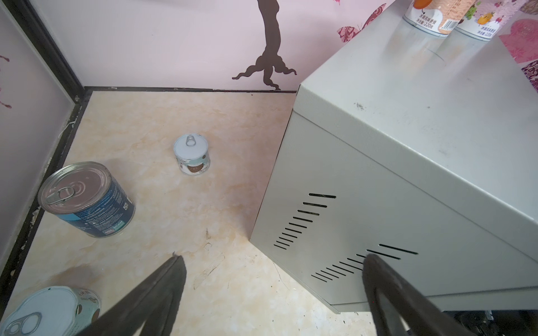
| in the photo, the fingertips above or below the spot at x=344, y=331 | above |
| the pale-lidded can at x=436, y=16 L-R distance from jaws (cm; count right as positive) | 25 |
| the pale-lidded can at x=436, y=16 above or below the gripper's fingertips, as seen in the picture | above |
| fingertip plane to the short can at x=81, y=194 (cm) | 18 |
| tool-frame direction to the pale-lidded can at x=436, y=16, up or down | up |
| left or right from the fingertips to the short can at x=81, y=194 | left |
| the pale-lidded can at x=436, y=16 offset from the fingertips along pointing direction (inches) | 11 |
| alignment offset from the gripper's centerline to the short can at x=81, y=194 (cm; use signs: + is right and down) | [-29, 9] |
